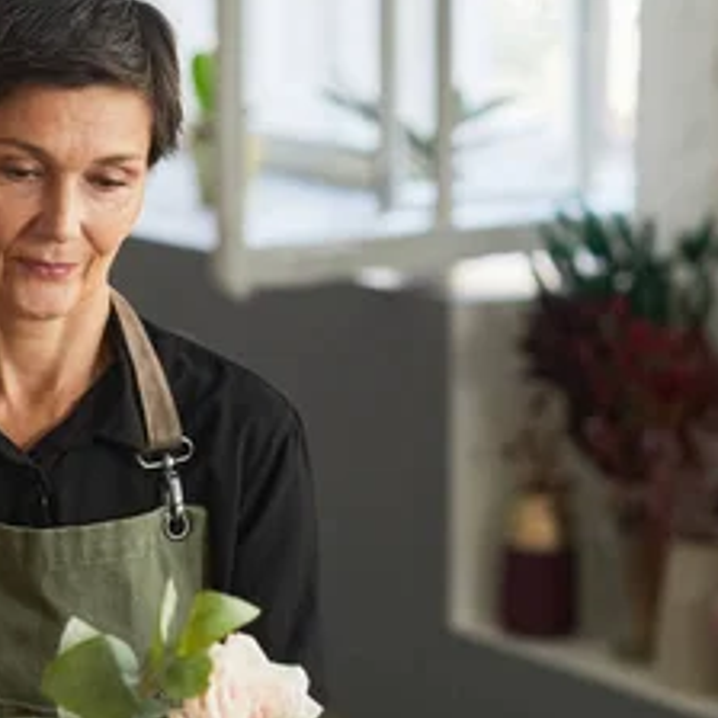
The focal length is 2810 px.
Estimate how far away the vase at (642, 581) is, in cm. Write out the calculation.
Edges: (642, 517), (642, 662)
Real size ≈ 19.8 cm
Size in the image = 662 - 517 = 145 px
Distance = focal length · real size / size in the image = 2810 · 19.8 / 145 = 383.7 cm
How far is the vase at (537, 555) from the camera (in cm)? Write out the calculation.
Edges: (537, 490), (537, 638)
Real size ≈ 21.0 cm
Size in the image = 638 - 490 = 148 px
Distance = focal length · real size / size in the image = 2810 · 21.0 / 148 = 398.7 cm
